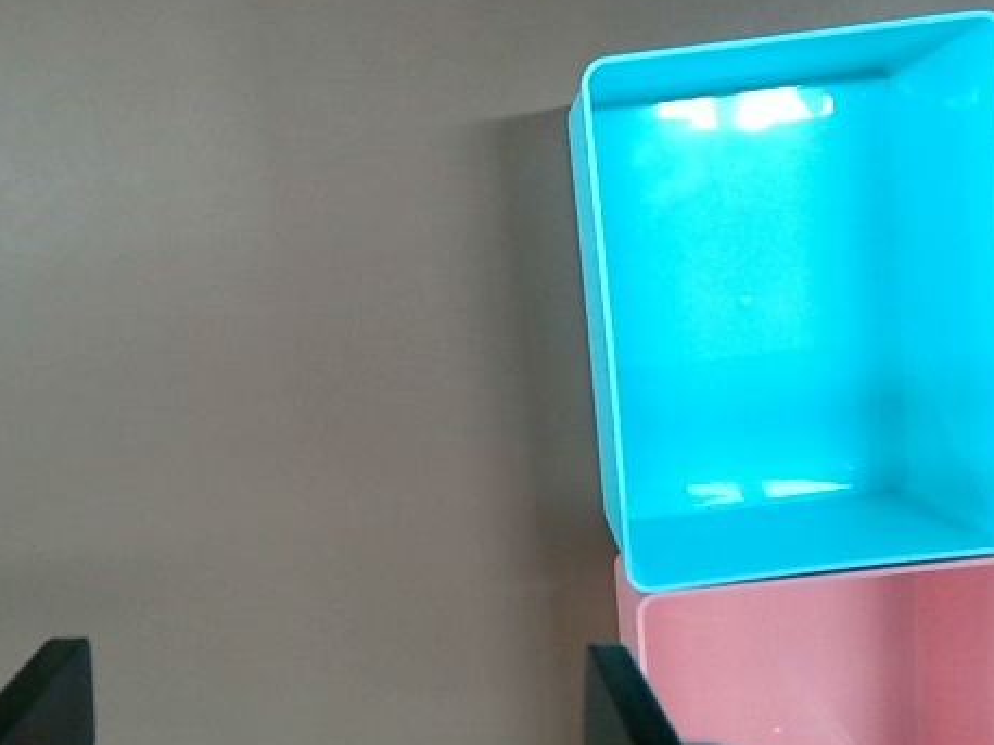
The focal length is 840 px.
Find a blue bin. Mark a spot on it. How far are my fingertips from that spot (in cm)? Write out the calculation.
Where the fingertips would meet: at (347, 663), depth ≈ 16.4 cm
Blue bin: at (795, 196), depth ≈ 56.9 cm
Ahead = object depth - fingertip depth = 56.9 - 16.4 = 40.5 cm
Right of the fingertips ≈ 27.8 cm
Down from the fingertips ≈ -16.9 cm
Distance = √(ahead² + right² + down²) = √(40.5² + 27.8² + (-16.9)²) = 51.9 cm
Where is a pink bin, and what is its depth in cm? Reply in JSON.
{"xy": [877, 680], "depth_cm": 60.0}
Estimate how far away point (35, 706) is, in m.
0.126
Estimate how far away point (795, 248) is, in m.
0.573
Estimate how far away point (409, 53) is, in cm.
55.9
